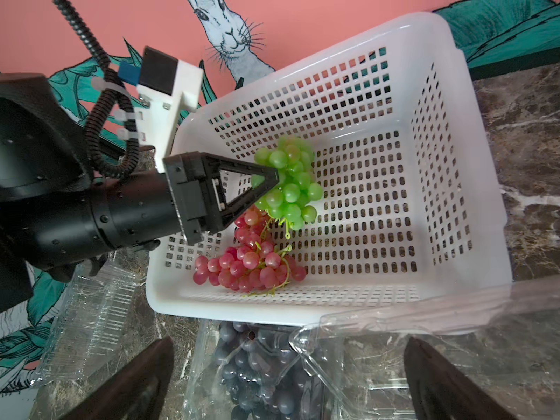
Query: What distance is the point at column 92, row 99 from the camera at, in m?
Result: 0.510
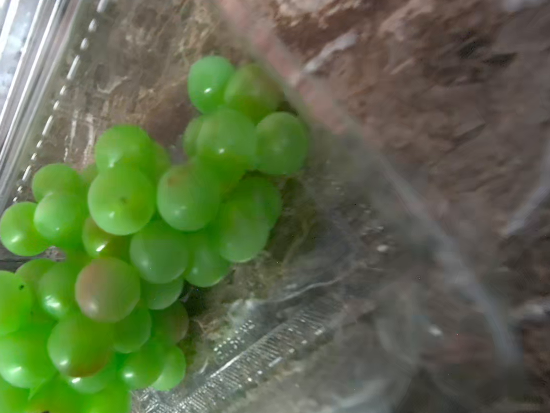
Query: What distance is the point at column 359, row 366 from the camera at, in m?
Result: 0.112
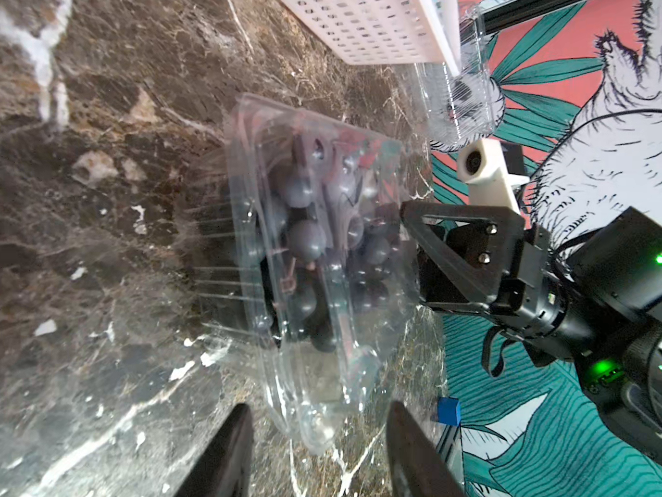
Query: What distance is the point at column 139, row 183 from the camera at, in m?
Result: 0.140
